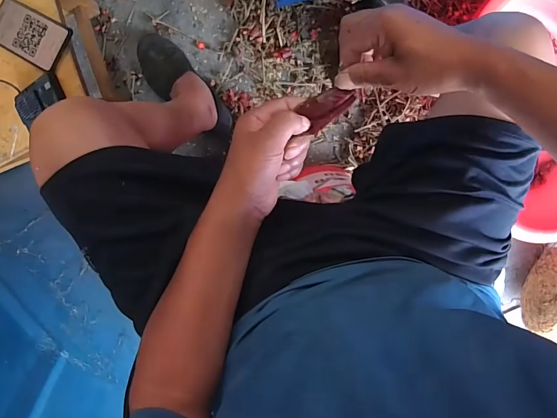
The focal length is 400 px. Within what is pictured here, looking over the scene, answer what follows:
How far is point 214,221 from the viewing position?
1.197ft

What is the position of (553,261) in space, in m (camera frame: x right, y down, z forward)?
(0.811, 0.155, 0.963)

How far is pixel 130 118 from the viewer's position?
0.439m

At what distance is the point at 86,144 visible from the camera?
35.9 cm

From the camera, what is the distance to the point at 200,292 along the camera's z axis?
1.181 ft

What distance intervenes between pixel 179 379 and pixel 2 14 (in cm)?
60.8

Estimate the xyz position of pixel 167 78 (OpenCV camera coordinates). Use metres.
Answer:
(-0.237, -0.273, 0.782)

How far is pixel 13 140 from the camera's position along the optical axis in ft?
1.765

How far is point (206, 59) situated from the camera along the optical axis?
2.694 ft

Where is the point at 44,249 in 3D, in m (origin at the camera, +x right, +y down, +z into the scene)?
(-0.479, 0.078, 0.704)

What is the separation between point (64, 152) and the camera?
13.88 inches

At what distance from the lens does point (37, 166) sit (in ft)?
1.174

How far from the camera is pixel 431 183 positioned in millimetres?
412
